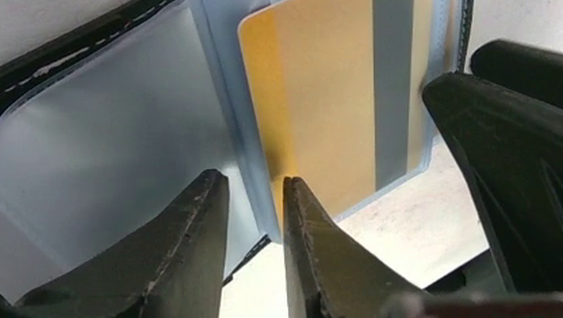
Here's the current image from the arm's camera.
Q1. How far back from the lens is point column 363, row 50?
A1. 147 millimetres

Q2. Point column 274, row 37 or the gold credit card seen at column 332, row 92, farther from camera?
A2. the gold credit card seen at column 332, row 92

Q3. Let me know the depth of point column 163, row 269.
A3. 85 millimetres

Q4. depth of point column 555, row 195
A4. 146 millimetres

Q5. i need the depth for point column 126, row 215
A5. 148 millimetres

